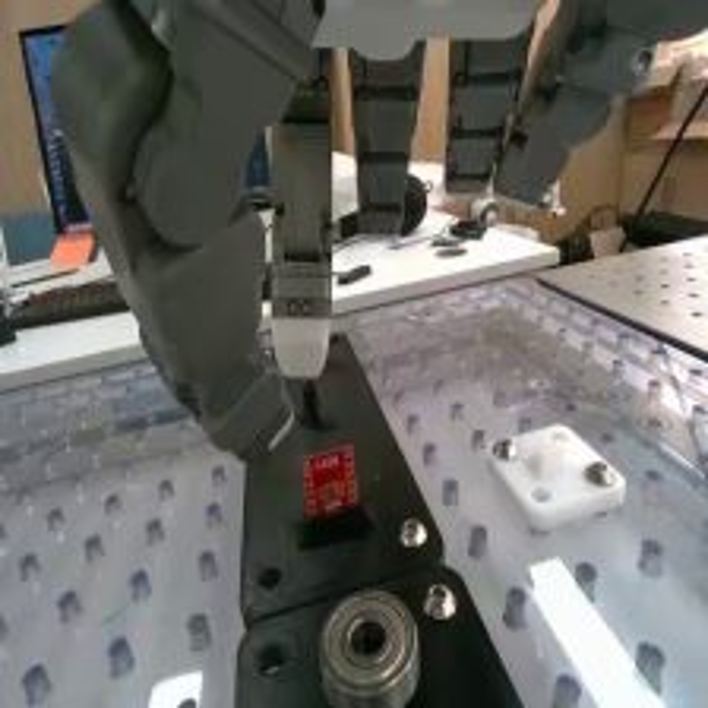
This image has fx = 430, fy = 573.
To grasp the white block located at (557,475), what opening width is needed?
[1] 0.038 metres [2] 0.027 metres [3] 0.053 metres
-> 1
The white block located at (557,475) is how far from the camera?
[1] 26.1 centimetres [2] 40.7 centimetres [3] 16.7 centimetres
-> 3
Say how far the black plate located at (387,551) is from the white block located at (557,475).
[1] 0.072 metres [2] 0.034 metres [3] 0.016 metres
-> 1
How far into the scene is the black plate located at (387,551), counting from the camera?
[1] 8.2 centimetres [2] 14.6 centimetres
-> 2
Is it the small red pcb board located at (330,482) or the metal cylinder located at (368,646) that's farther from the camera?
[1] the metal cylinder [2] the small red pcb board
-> 2
